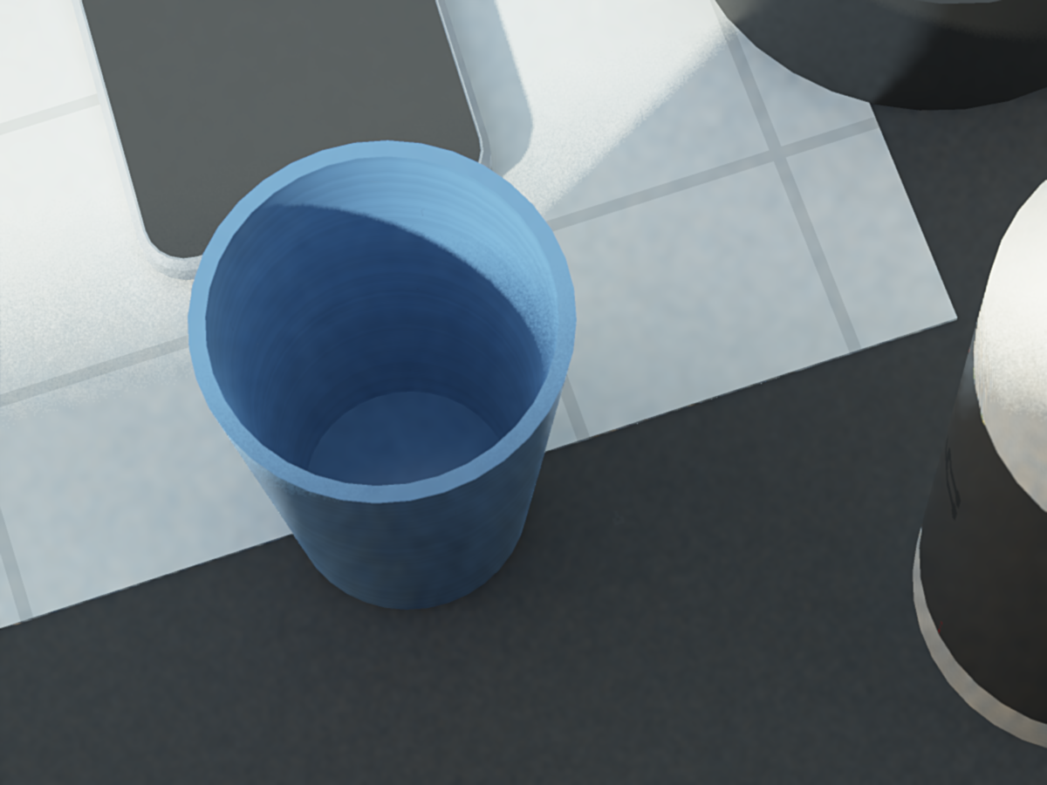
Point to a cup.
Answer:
(388,361)

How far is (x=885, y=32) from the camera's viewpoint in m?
0.685

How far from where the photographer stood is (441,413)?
2.264ft

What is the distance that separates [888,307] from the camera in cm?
70.0

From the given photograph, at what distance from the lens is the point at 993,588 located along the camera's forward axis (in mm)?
611

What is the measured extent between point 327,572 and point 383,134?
93 millimetres

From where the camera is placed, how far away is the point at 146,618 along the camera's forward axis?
68.2cm

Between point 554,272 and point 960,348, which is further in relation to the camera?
point 960,348

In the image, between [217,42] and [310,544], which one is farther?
[217,42]

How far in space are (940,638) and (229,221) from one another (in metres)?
0.159

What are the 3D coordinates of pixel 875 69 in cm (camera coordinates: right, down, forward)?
(7.0, -6.4, 70.1)

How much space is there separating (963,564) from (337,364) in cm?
13.0

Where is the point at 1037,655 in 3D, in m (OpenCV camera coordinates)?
(0.091, 0.046, 0.622)

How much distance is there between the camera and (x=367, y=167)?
61.4cm

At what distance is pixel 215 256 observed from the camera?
0.605 m

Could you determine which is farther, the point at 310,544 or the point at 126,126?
the point at 126,126

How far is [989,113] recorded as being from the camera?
71.6 centimetres

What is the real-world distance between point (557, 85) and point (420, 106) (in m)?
0.030
